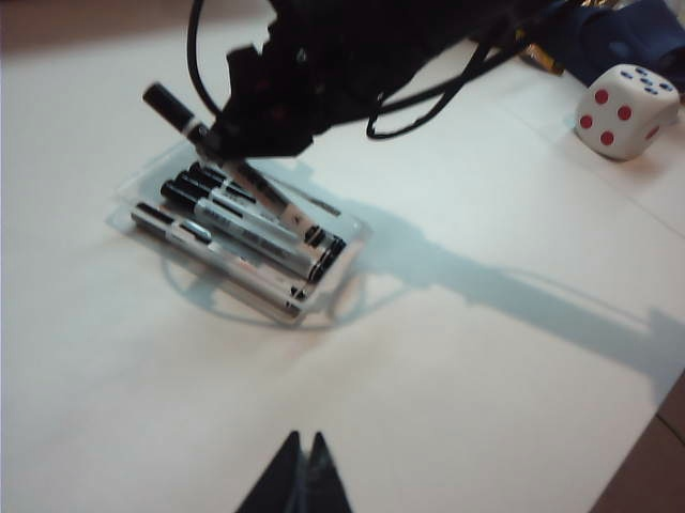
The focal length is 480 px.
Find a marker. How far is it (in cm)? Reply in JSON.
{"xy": [184, 234], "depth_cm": 35.2}
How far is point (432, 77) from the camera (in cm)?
62.5
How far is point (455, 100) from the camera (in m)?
0.600
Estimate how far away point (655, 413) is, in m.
0.363
